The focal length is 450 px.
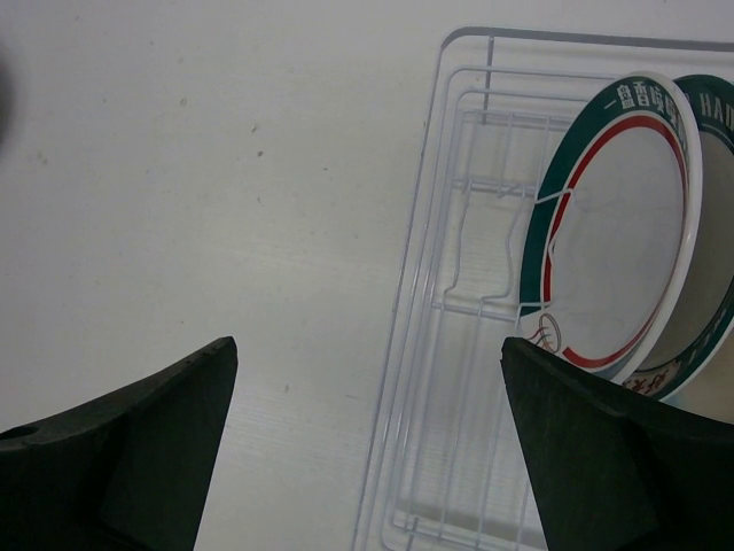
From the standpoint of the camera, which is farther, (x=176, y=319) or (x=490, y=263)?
(x=176, y=319)

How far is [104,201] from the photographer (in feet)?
1.569

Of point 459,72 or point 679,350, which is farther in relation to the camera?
point 459,72

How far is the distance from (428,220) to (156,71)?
0.336 meters

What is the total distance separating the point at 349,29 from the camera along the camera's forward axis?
0.440 m

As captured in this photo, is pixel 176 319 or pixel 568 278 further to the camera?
pixel 176 319

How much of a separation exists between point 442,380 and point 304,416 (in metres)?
0.132

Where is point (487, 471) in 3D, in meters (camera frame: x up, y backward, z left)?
(-0.163, -0.380, -0.097)

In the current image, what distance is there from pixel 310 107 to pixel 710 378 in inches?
15.47

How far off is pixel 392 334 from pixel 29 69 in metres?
0.513

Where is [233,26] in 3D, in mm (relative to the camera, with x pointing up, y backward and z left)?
(261, -465, 145)

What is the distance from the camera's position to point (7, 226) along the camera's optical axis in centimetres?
50.0

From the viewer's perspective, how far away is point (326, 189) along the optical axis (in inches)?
16.99

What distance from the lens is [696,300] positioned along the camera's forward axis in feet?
0.727

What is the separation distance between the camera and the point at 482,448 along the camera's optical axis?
38.5cm

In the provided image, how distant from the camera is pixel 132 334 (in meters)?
0.459

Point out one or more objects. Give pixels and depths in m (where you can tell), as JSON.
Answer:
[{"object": "dish rack", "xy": [419, 287], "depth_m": 0.407}, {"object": "upright plate", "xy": [608, 230]}]

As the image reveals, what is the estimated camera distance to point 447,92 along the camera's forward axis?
1.356ft
